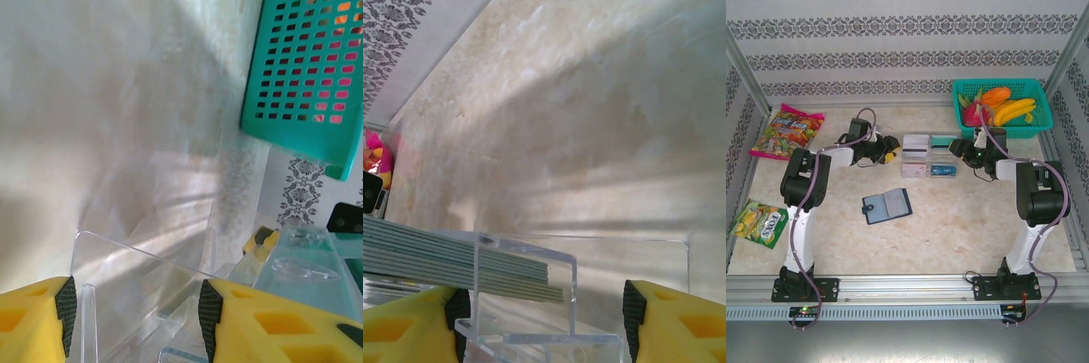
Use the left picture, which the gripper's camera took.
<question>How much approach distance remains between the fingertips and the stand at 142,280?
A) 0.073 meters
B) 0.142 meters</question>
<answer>A) 0.073 meters</answer>
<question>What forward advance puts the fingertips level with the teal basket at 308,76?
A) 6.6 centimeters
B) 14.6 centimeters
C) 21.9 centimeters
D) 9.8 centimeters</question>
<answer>C) 21.9 centimeters</answer>
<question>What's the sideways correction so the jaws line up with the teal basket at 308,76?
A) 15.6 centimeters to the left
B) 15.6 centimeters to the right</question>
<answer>B) 15.6 centimeters to the right</answer>
